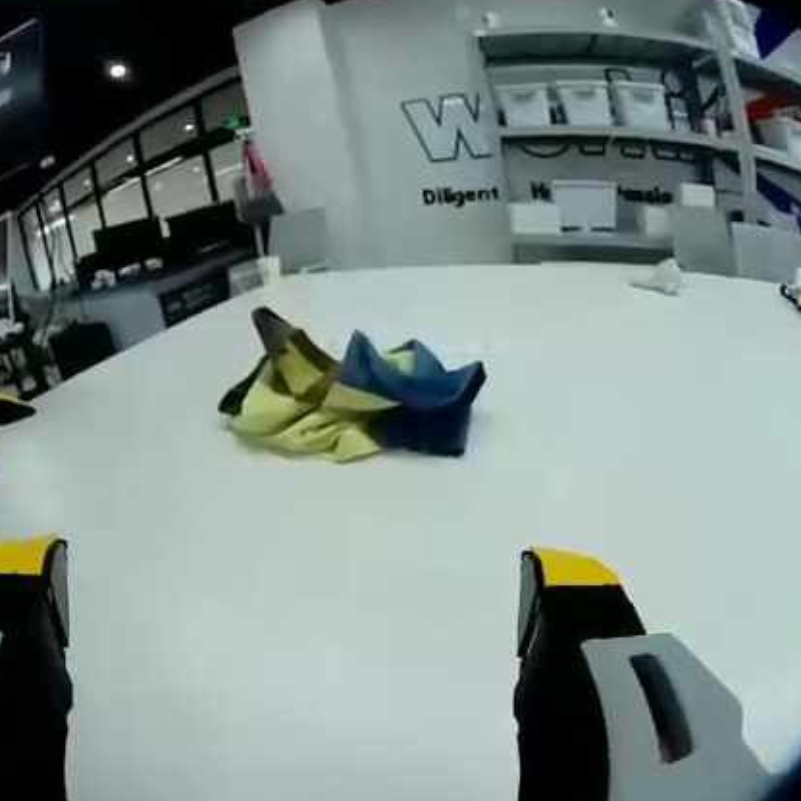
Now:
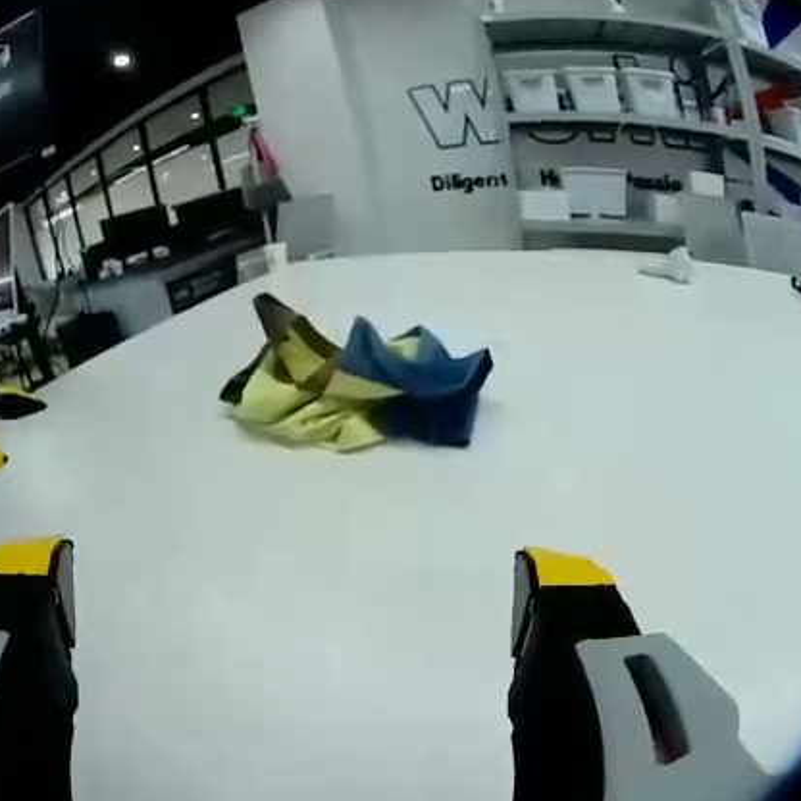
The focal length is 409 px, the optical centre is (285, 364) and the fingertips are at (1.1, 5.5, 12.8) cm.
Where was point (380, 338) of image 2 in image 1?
[376, 351]
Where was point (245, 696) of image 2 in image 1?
[248, 698]
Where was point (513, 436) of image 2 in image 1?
[506, 445]
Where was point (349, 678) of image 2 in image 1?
[352, 681]
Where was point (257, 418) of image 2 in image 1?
[255, 430]
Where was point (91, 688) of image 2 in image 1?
[88, 693]
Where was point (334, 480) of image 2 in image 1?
[331, 489]
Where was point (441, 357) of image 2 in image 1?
[436, 370]
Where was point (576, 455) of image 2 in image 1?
[568, 462]
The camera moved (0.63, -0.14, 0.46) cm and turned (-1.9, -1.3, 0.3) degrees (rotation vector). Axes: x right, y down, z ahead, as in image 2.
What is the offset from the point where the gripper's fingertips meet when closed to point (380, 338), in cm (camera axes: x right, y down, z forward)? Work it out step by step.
In image 1: (376, 351)
Lens distortion: small
Without the rotation = (376, 351) rotated by (1.9, 1.3, -0.3) degrees = (386, 337)
Parallax in x = 386 - 380 = 6 px, too small to triangulate
Estimated depth ≈ 32.6 cm
Right of the camera = (x - centre x) * depth / focal length = (380 - 285) * 32.6 / 409 = 7.6 cm
Down from the camera = (y - centre y) * depth / focal length = (338 - 364) * 32.6 / 409 = -2.1 cm
Offset = (right, down, depth) - fingertips = (7.6, -2.1, 32.6) - (1.1, 5.5, 12.8) = (6.5, -7.6, 19.8) cm
Between the fingers? no
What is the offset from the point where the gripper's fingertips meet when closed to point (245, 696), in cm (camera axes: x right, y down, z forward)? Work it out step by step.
In image 1: (248, 698)
Lens distortion: too large to triangulate
Estimated depth ≈ 15.3 cm
Right of the camera ≈ -2.0 cm
Down from the camera ≈ 16.5 cm
Offset = (right, down, depth) - fingertips = (-2.0, 16.5, 15.3) - (1.1, 5.5, 12.8) = (-3.1, 11.0, 2.5) cm
Between the fingers? no
